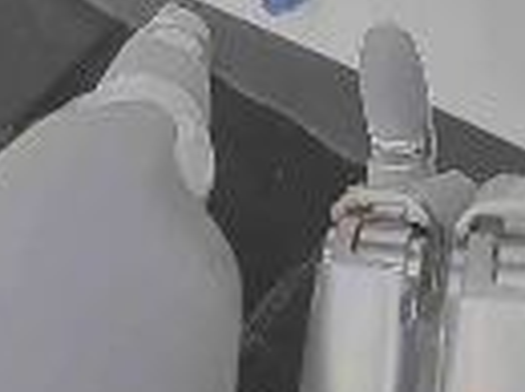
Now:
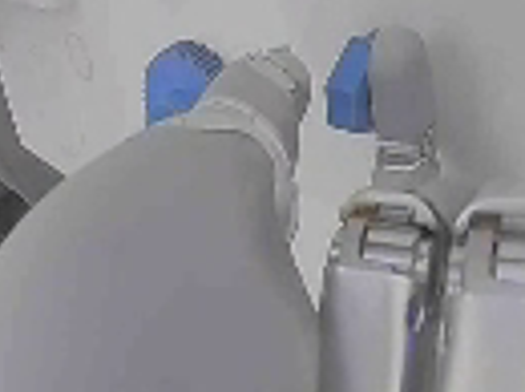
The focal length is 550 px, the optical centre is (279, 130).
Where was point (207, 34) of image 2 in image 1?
out of view
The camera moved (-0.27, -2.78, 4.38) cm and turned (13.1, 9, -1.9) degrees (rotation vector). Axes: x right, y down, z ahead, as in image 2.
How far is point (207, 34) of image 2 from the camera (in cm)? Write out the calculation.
Same point in image 1: out of view, so can't triangulate
Estimated depth ≈ 21.1 cm
